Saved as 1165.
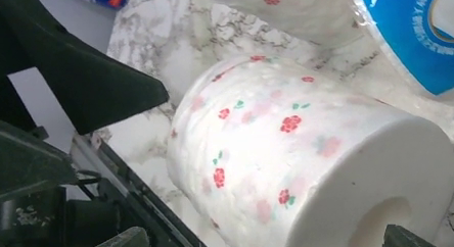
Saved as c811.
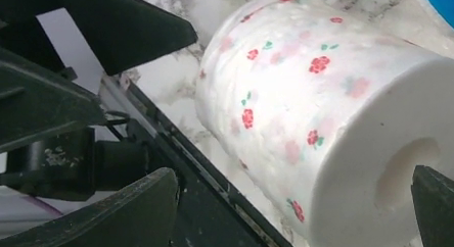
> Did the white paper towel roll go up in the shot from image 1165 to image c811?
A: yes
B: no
A
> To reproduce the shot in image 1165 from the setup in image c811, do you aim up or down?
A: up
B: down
A
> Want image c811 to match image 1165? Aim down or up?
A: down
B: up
B
